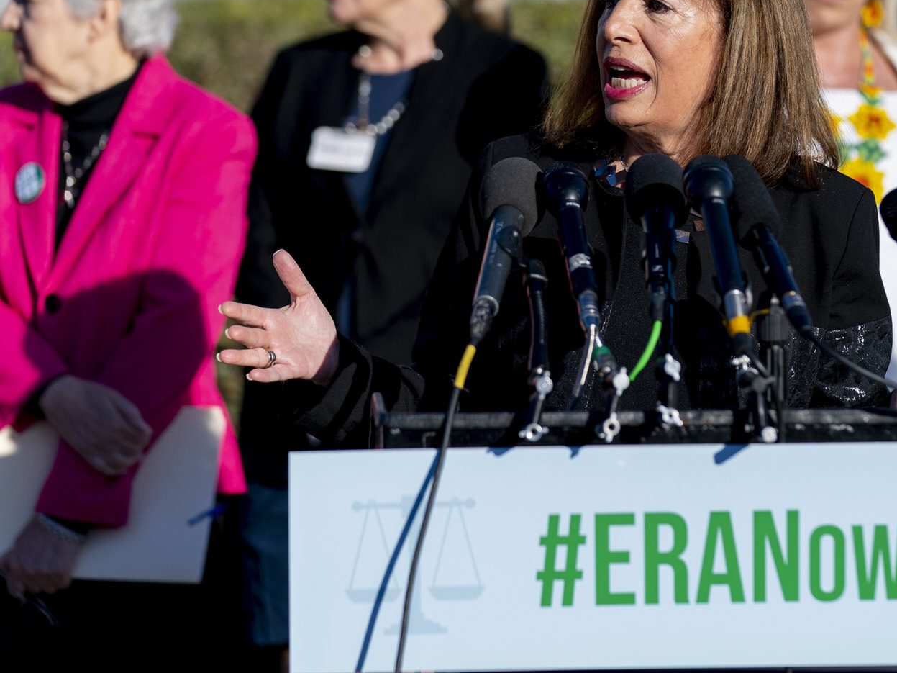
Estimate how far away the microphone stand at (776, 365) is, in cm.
419.5
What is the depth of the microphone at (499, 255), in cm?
446.5
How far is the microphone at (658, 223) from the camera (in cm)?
448.4
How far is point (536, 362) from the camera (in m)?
4.180
